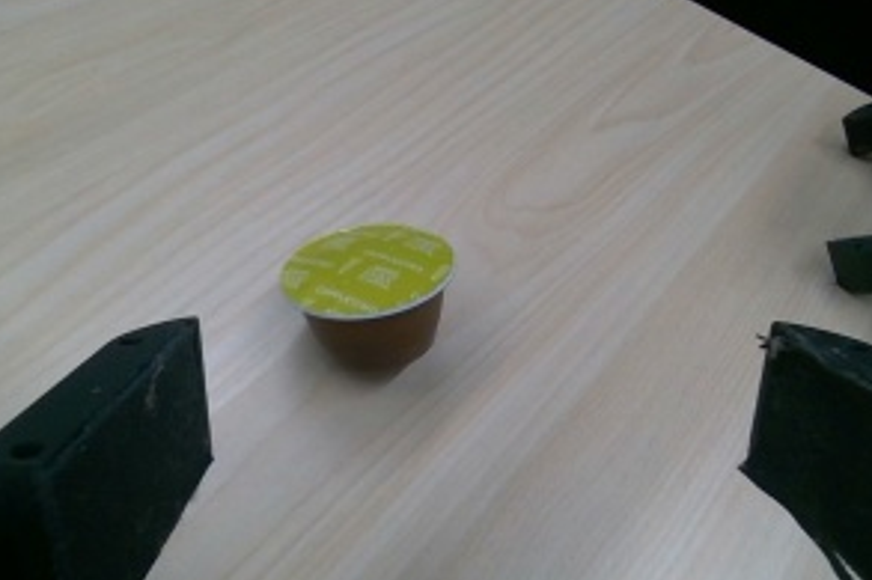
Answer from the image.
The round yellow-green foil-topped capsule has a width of 5.0 cm.
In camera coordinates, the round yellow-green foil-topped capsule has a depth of 19.4 cm.
